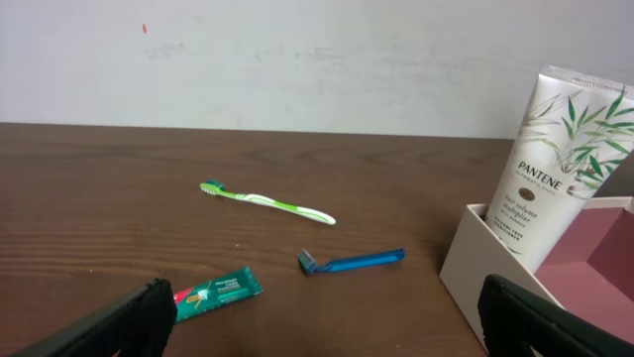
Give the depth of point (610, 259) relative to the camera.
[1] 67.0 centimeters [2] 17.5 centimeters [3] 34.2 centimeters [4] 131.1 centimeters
[3]
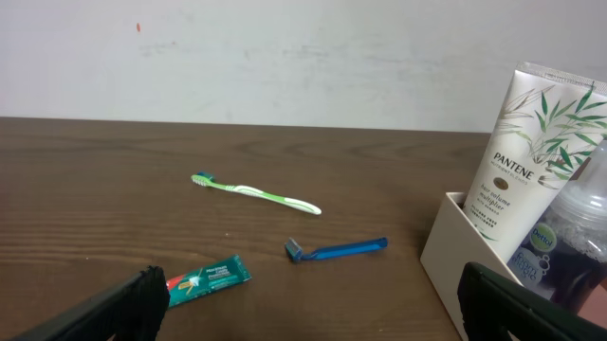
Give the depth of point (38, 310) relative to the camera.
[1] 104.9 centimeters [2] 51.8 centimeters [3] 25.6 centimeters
[3]
